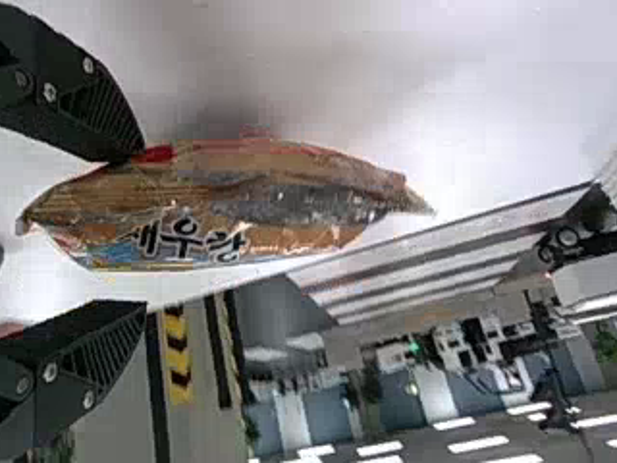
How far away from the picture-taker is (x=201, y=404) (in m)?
2.37

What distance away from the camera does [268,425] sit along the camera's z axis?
12.60 metres

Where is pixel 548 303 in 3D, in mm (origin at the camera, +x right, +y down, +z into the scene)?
(3536, 1071, 6382)

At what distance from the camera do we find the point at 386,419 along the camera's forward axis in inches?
477.96

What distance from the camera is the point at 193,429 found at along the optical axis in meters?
2.21

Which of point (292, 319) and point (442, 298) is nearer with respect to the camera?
point (292, 319)

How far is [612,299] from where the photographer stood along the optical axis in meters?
3.69

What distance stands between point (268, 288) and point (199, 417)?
1.41m

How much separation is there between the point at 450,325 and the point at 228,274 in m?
8.78

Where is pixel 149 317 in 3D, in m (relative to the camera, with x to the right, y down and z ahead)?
(-0.593, 0.319, 1.523)

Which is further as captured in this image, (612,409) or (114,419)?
(612,409)

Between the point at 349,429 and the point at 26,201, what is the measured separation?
13357mm

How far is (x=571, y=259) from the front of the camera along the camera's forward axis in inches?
154.28

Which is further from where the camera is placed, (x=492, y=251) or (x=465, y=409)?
(x=465, y=409)

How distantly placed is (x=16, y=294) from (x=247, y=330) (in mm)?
4859

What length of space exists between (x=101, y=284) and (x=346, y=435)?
1315.8 cm

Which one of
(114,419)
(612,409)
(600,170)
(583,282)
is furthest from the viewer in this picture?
(612,409)

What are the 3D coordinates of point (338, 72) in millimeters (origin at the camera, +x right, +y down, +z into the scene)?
(18, -99, 260)

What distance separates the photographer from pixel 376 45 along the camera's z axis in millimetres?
246

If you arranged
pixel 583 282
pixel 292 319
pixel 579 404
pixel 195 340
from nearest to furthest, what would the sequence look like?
1. pixel 195 340
2. pixel 583 282
3. pixel 292 319
4. pixel 579 404

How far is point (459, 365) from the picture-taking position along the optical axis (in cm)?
920.0

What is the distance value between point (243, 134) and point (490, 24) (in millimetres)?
168

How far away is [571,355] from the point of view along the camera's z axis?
12.04 m
